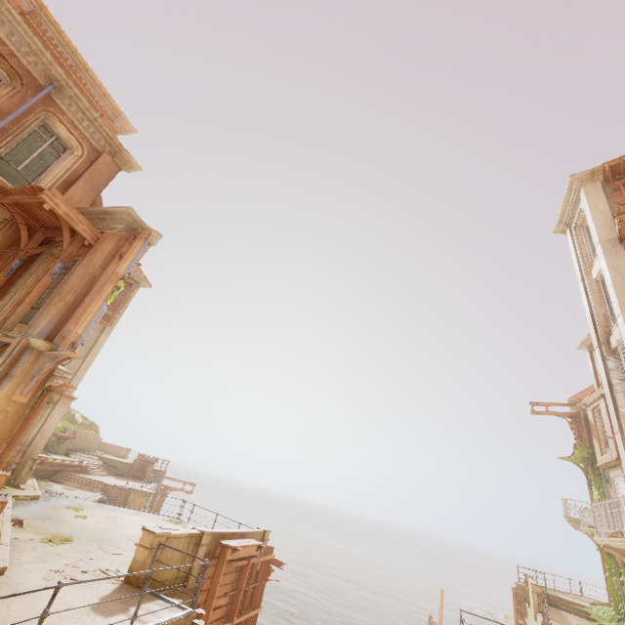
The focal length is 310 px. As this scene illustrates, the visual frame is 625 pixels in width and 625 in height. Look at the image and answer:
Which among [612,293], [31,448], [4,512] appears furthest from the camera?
[31,448]

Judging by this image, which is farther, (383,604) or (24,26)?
(383,604)

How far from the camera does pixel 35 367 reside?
7617 millimetres

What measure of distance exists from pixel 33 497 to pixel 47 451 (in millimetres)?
11633

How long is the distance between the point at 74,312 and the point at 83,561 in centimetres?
701

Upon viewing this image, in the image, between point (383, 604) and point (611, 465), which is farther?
point (383, 604)

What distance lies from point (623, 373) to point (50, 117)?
2394 cm

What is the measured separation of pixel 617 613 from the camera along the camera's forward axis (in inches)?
709

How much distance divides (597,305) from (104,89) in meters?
25.6

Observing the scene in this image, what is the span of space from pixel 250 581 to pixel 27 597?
8974 mm

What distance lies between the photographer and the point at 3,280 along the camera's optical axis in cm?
938

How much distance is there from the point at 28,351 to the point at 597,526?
1912 centimetres

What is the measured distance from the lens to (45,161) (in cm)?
1095

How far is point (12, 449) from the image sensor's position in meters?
11.0

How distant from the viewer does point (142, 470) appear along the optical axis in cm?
3030

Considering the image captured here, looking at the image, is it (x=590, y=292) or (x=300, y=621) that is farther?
(x=300, y=621)

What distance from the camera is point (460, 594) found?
70.2 metres

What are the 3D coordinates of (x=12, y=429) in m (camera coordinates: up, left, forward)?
(-2.70, 6.94, 7.22)

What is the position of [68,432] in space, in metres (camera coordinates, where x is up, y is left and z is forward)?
(-9.59, 19.53, 25.05)

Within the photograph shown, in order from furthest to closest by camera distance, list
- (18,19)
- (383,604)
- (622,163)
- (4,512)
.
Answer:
(383,604) > (622,163) > (4,512) > (18,19)

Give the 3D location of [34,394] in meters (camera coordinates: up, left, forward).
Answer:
(-1.99, 6.77, 7.61)

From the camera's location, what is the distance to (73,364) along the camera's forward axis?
59.0 feet

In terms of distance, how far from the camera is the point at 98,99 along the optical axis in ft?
49.1
